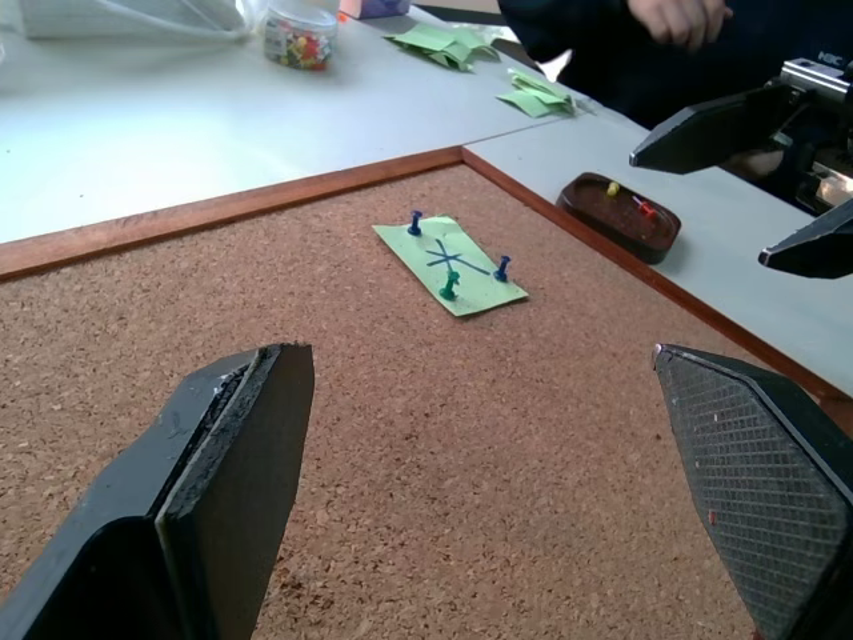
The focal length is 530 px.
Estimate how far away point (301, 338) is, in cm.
21.1
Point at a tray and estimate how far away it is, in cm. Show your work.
Location: (620, 214)
Endpoints: (571, 181), (671, 245)
Apparent span = √((671 − 571)² + (245 − 181)²) = 119 px
Physical span ≈ 9.0 cm
Depth = focal length × physical span ÷ apparent span = 530 × 9.0 ÷ 119 = 40.1 cm
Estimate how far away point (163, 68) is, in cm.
37.9
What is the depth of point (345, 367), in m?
0.206
